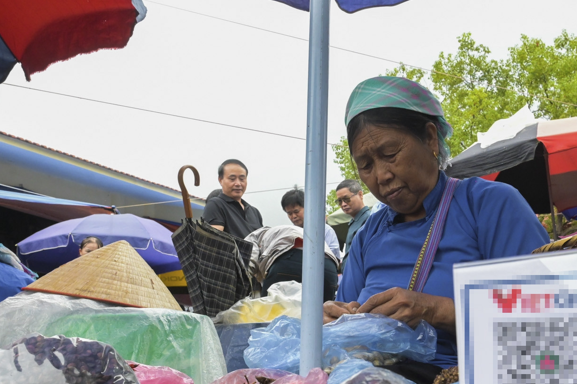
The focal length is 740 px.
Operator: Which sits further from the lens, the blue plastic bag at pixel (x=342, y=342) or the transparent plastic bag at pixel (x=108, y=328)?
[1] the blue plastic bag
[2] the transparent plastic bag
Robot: 2
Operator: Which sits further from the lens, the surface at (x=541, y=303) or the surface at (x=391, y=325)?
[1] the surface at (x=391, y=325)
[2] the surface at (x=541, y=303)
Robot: 1
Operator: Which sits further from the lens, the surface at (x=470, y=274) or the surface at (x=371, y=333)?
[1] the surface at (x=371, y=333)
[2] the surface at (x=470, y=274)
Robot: 1
